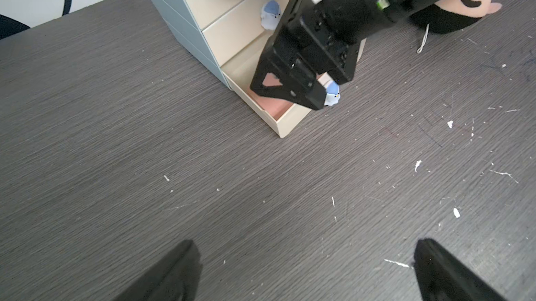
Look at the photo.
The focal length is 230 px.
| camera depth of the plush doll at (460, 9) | 31 centimeters. |
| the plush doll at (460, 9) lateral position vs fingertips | 21 centimeters right. |
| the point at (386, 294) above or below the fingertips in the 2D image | Below. |
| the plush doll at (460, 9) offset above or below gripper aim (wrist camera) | 8 centimeters up. |
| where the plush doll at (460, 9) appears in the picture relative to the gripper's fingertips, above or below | Above. |
